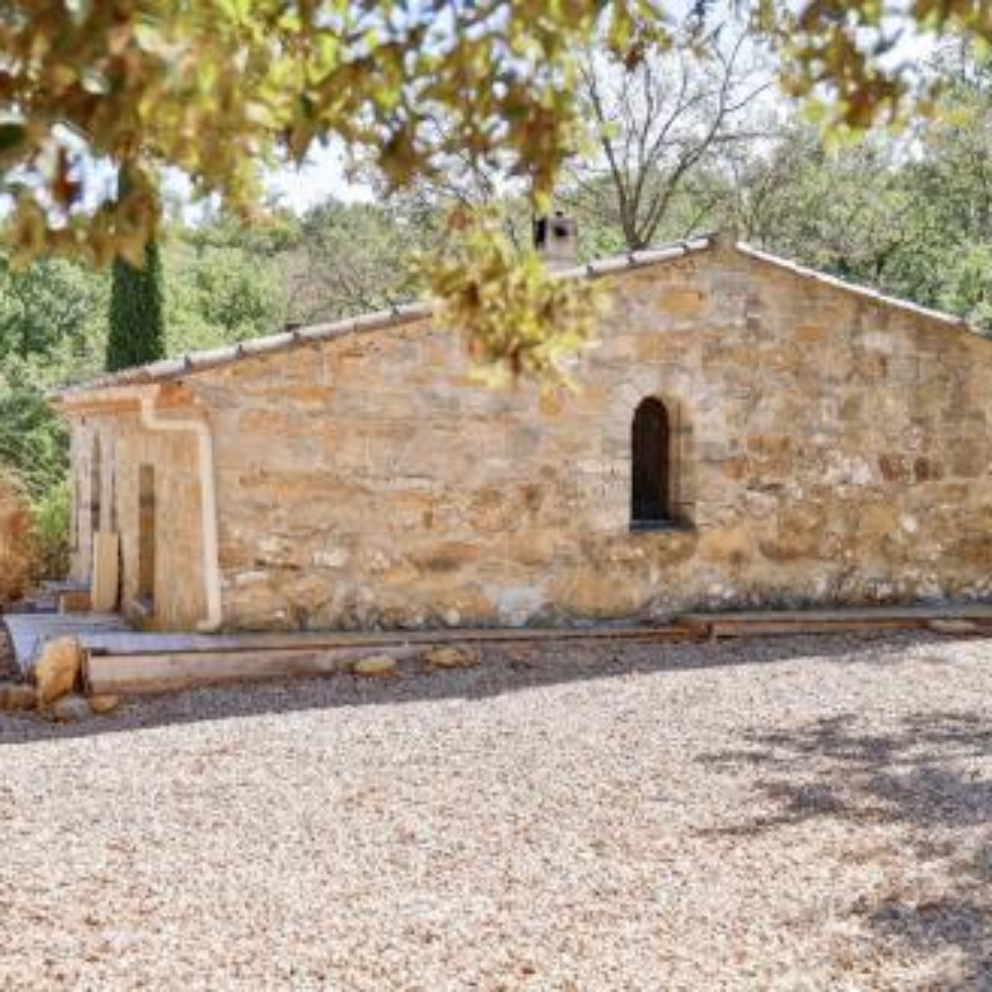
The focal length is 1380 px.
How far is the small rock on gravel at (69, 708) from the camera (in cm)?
839.1
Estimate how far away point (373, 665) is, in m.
9.188
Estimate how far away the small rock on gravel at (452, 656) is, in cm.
942.2
